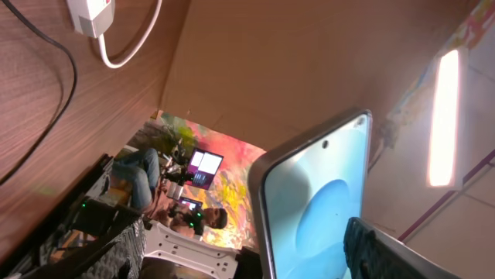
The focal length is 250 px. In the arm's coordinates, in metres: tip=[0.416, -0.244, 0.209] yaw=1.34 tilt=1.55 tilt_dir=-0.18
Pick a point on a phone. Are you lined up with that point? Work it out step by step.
Phone: pixel (306, 179)
Where the gripper would land, going straight down: (245, 229)
Error right in the image ≈ 0.023 m
Error up in the image ≈ -0.011 m (measured parallel to the ground, though from here the point appears above the landing spot)
Image right, in the arm's axes = (cos(yaw), sin(yaw)) = (cos(1.34), sin(1.34)) = (0.229, 0.973)
Image up, in the arm's axes = (-sin(yaw), cos(yaw)) = (-0.973, 0.229)
Move = error right × image right + error up × image up = 0.023 × (0.229, 0.973) + (-0.011) × (-0.973, 0.229) = (0.016, 0.020) m
Goal = tip + move = (0.416, -0.244) + (0.016, 0.020) = (0.432, -0.224) m
Length of the move = √(0.016² + 0.020²) = 0.026 m
Lined up (within 0.02 m)? 0.026 ≥ 0.02, so no
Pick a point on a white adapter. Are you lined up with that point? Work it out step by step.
White adapter: pixel (91, 12)
Where the gripper would land, going straight down: (245, 229)
Error right in the image ≈ 0.015 m (measured parallel to the ground, though from here the point appears left of the landing spot)
Error up in the image ≈ -0.243 m (measured parallel to the ground, though from here the point appears above the landing spot)
Image right, in the arm's axes = (cos(yaw), sin(yaw)) = (cos(1.34), sin(1.34)) = (0.229, 0.973)
Image up, in the arm's axes = (-sin(yaw), cos(yaw)) = (-0.973, 0.229)
Move = error right × image right + error up × image up = 0.015 × (0.229, 0.973) + (-0.243) × (-0.973, 0.229) = (0.240, -0.041) m
Goal = tip + move = (0.416, -0.244) + (0.240, -0.041) = (0.656, -0.285) m
Length of the move = √(0.240² + (-0.041)²) = 0.243 m
Lined up (within 0.02 m)? 0.243 ≥ 0.02, so no
